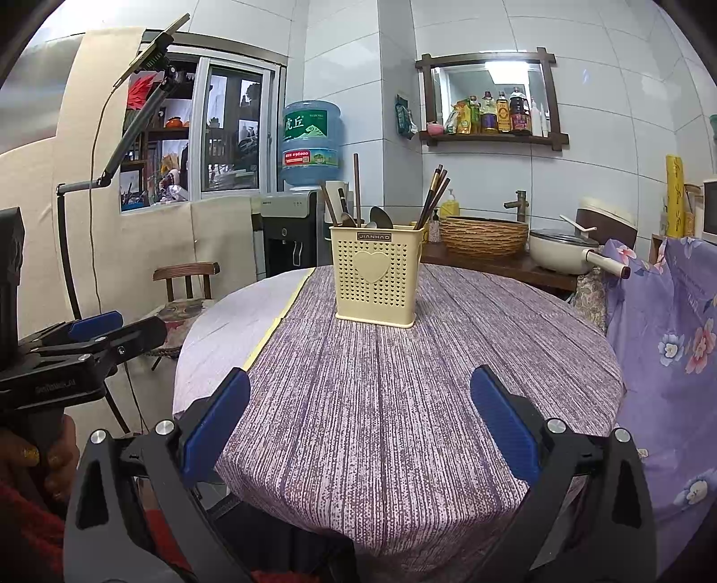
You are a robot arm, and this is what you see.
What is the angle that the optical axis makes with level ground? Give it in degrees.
about 19°
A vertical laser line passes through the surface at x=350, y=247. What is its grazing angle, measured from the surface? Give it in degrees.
about 1°
